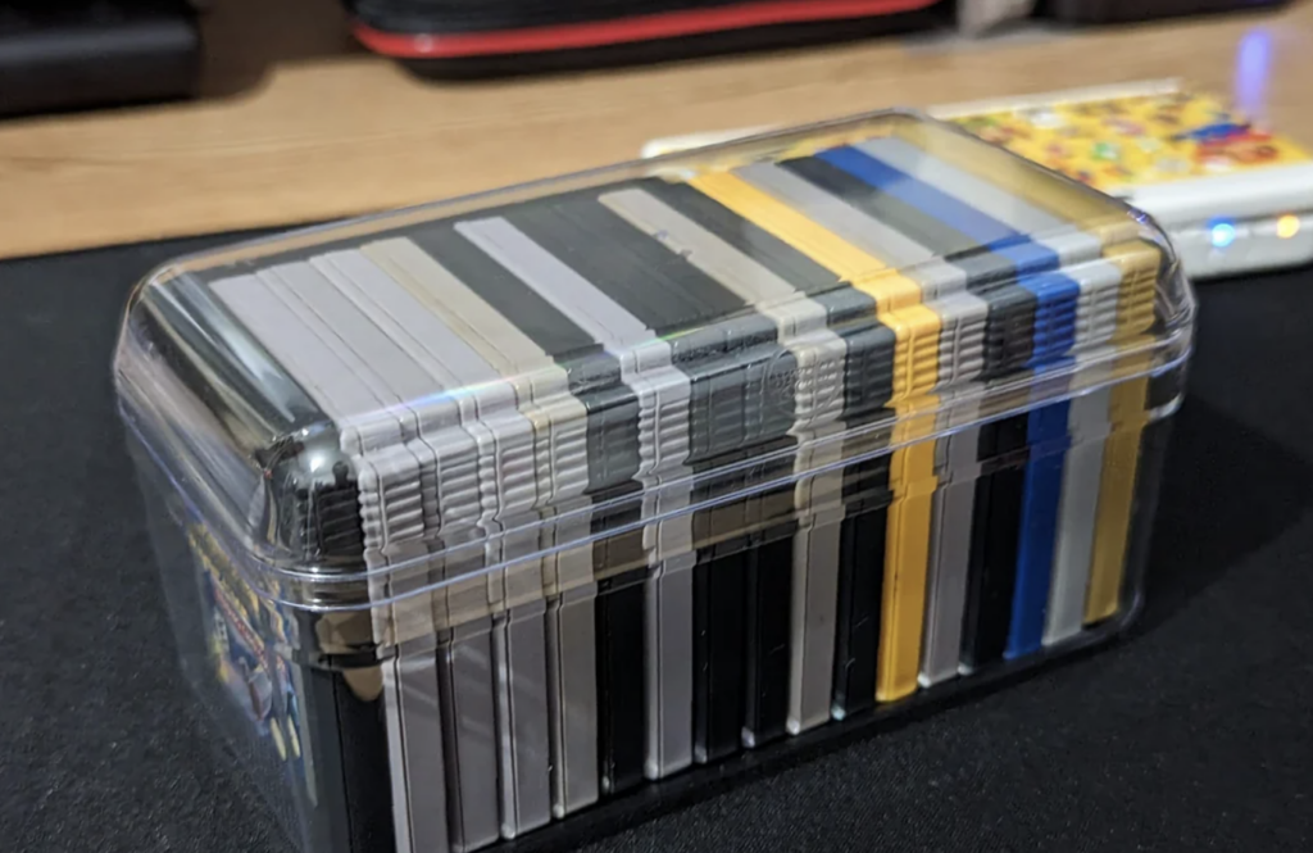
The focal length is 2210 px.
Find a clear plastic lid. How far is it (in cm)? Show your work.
Pixel: (627, 357)
Opposite edges: (148, 450), (1171, 254)
Apparent size = √((1171 - 148)² + (450 - 254)²) = 1042 px
True size ≈ 14.8 cm
Distance from the camera = focal length · true size / apparent size = 2210 · 14.8 / 1042 = 31.4 cm
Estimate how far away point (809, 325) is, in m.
0.310
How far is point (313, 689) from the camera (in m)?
0.296
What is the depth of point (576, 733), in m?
0.315
